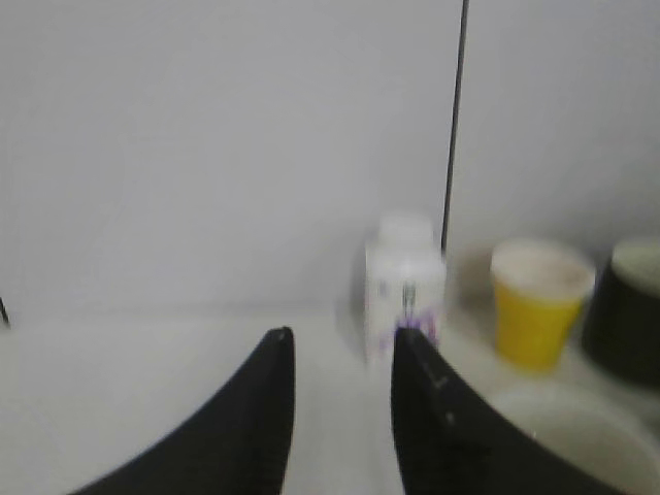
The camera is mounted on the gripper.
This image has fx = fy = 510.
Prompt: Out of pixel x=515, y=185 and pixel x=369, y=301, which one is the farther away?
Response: pixel x=515, y=185

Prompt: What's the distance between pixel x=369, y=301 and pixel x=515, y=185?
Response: 171 mm

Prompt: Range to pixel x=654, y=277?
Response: 410 mm

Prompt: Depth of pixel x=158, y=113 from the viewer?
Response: 391 mm

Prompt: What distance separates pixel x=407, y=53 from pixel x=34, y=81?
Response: 277 mm

